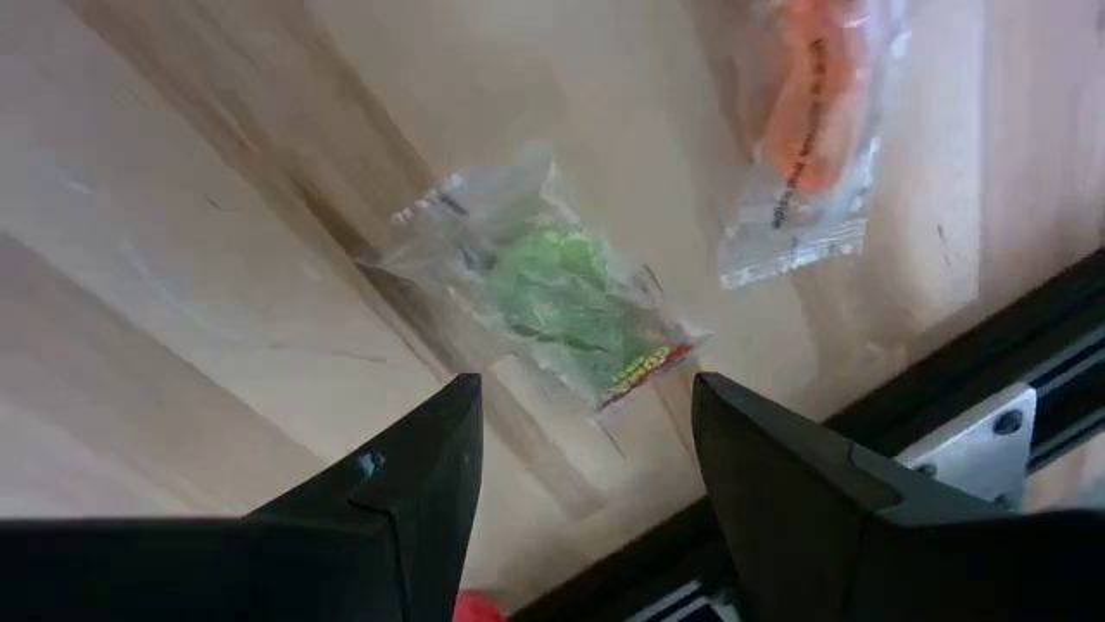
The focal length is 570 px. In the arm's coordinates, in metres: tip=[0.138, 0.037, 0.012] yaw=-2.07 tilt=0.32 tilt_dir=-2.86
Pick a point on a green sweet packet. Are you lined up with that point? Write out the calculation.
Green sweet packet: at (561, 294)
Going straight down, the gripper lands at: (570, 323)
Gap right in the picture ≈ -0.003 m
Gap up in the picture ≈ 0.009 m
Picture right, in the arm's axes = (cos(yaw), sin(yaw)) = (cos(-2.07), sin(-2.07)) = (-0.479, -0.878)
Picture up, in the arm's axes = (-sin(yaw), cos(yaw)) = (0.878, -0.479)
Move = gap right * picture right + gap up * picture up = -0.003 * (-0.479, -0.878) + 0.009 * (0.878, -0.479) = (0.009, -0.002) m
New position = tip + move = (0.138, 0.037) + (0.009, -0.002) = (0.147, 0.035) m
Distance to move = sqrt(0.009^2 + (-0.002)^2) = 0.009 m
Lined up (within 0.02 m)? 0.009 < 0.02, so yes
